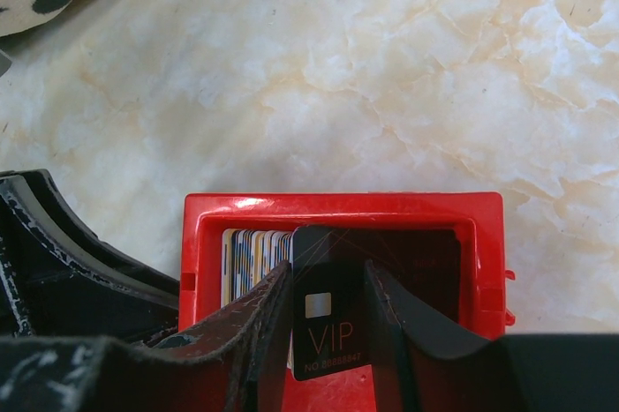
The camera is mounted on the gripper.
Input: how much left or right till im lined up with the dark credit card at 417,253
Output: 1.3 inches to the right, more or less.
